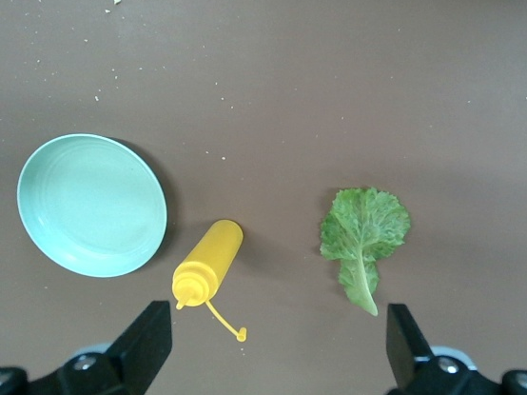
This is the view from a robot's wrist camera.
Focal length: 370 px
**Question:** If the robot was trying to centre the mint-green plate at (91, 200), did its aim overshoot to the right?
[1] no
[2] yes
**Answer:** [2] yes

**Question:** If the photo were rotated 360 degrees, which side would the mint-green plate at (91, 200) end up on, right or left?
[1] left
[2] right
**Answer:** [1] left

